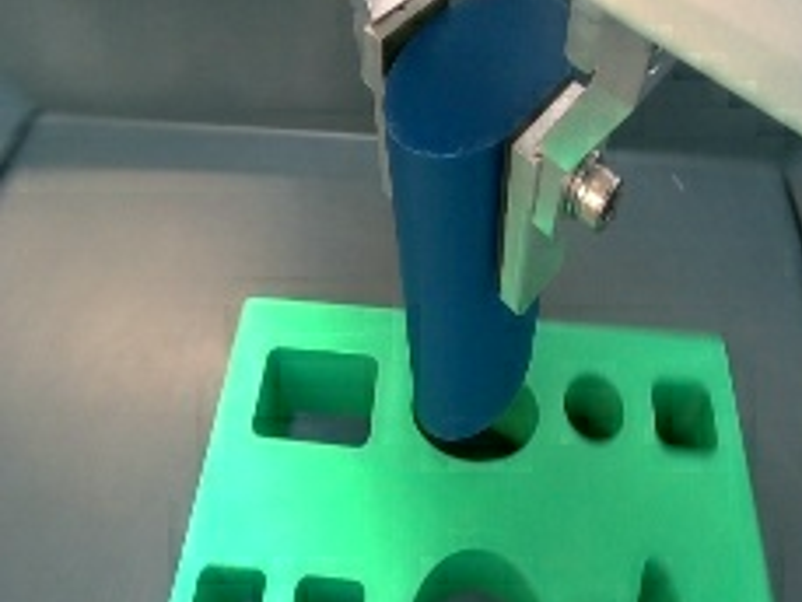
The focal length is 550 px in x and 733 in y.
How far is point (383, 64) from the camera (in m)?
0.131
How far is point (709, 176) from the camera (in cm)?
37.0
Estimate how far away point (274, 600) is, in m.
0.209
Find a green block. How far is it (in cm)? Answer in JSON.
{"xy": [621, 544], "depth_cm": 21.7}
